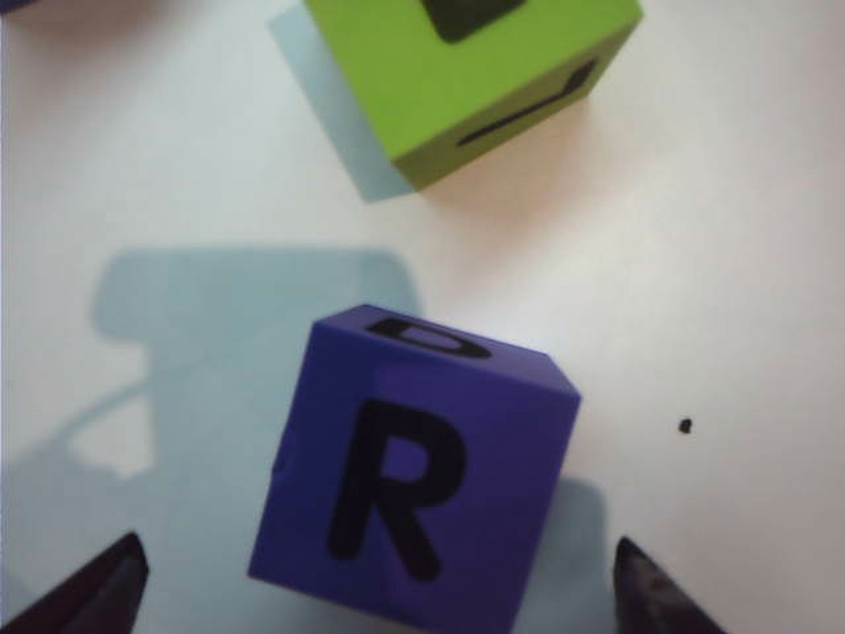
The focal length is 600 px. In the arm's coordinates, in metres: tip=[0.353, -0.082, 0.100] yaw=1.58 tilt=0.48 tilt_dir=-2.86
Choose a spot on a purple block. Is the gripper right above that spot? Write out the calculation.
Purple block: at (416, 468)
Spot straight below the gripper: (399, 512)
Error right in the image ~ 0.003 m
Error up in the image ~ 0.009 m
Image right, in the arm's axes = (cos(yaw), sin(yaw)) = (cos(1.58), sin(1.58)) = (-0.009, 1.000)
Image up, in the arm's axes = (-sin(yaw), cos(yaw)) = (-1.000, -0.009)
Move = error right * image right + error up * image up = 0.003 * (-0.009, 1.000) + 0.009 * (-1.000, -0.009) = (-0.009, 0.003) m
Target = tip + move = (0.353, -0.082) + (-0.009, 0.003) = (0.344, -0.079) m
Distance to move = sqrt((-0.009)**2 + 0.003**2) = 0.009 m
Lined up (within 0.02 m)? 0.009 < 0.02, so yes
